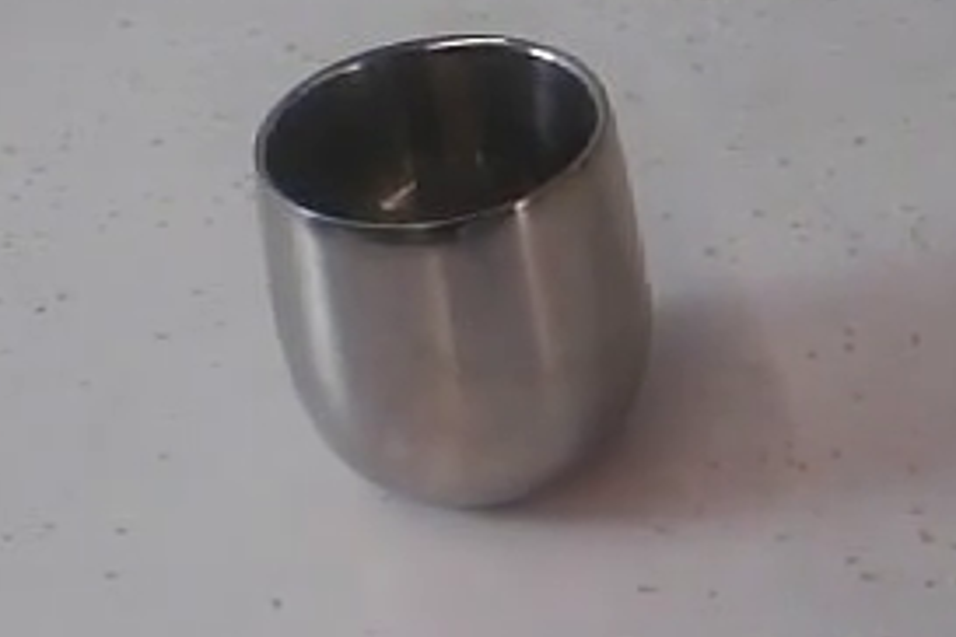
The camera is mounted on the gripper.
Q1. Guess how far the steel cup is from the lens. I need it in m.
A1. 0.304

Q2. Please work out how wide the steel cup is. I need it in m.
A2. 0.073

